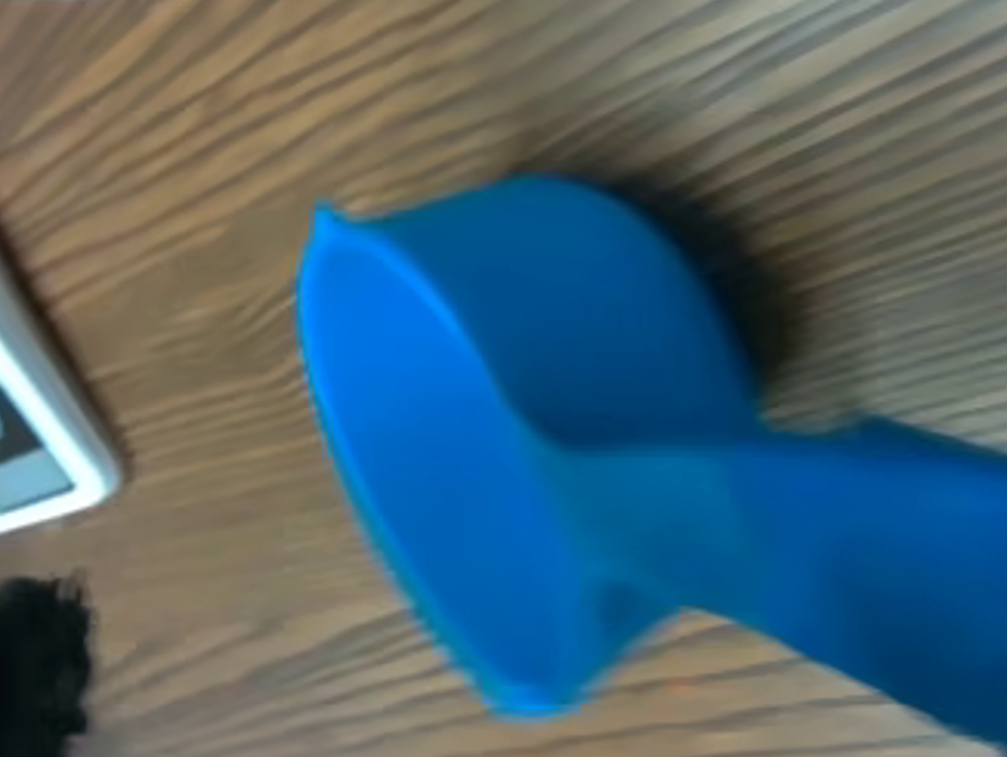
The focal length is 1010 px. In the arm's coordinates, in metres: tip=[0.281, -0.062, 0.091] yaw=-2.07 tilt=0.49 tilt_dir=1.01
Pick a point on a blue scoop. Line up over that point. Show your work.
Blue scoop: pixel (480, 273)
Going straight down, the gripper lands at: (846, 267)
Gap right in the image ~ -0.044 m
Gap up in the image ~ 0.008 m
Image right, in the arm's axes = (cos(yaw), sin(yaw)) = (cos(-2.07), sin(-2.07)) = (-0.479, -0.878)
Image up, in the arm's axes = (-sin(yaw), cos(yaw)) = (0.878, -0.479)
Move = gap right * image right + gap up * image up = -0.044 * (-0.479, -0.878) + 0.008 * (0.878, -0.479) = (0.028, 0.035) m
New position = tip + move = (0.281, -0.062) + (0.028, 0.035) = (0.309, -0.027) m
Distance to move = sqrt(0.028**2 + 0.035**2) = 0.045 m
Lined up before moving (within 0.02 m)? 0.045 >= 0.02, so no
